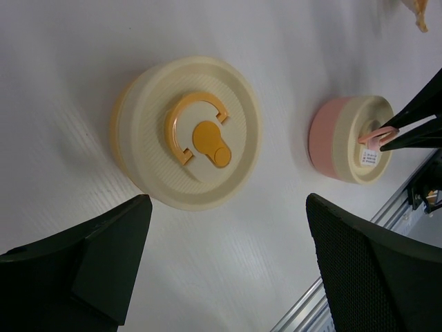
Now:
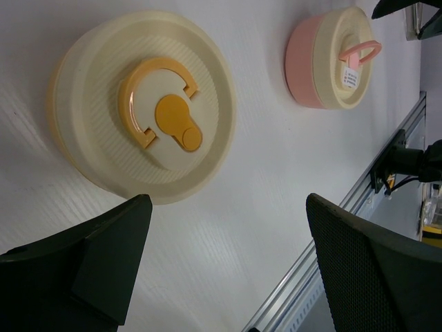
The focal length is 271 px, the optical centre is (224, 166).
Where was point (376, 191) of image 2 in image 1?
[413, 208]
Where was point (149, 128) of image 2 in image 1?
[187, 149]
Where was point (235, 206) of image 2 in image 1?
[263, 215]
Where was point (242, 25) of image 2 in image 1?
[272, 52]
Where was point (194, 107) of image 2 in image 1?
[225, 130]
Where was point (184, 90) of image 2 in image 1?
[217, 116]
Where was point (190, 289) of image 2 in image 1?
[219, 289]
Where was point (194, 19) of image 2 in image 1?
[229, 50]
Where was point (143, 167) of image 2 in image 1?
[182, 179]
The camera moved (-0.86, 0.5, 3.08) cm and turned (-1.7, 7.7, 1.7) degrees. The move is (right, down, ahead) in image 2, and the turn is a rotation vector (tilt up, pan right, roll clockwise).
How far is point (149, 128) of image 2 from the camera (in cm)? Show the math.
Same point in image 1: (187, 149)
Lens distortion: small
Without the rotation = (187, 149) rotated by (1.7, -7.7, -1.7) degrees = (148, 142)
Disparity in y = 142 - 128 = 14 px
Pixels from centre = 142 - 166 = -24 px
Depth = (focal length × move down - pixels from centre × move ahead) / disparity = (271 × 0.5 - (-24) × 3.08) / 14 = (135.5 - (-73.92)) / 14 = 209.42 / 14 = 15.0 cm
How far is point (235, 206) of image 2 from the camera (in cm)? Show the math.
Same point in image 1: (263, 215)
Lens distortion: small
Without the rotation = (263, 215) rotated by (1.7, -7.7, -1.7) degrees = (228, 206)
Disparity in x = 228 - 235 = -7 px, too small to triangulate
Depth ≈ 31.6 cm
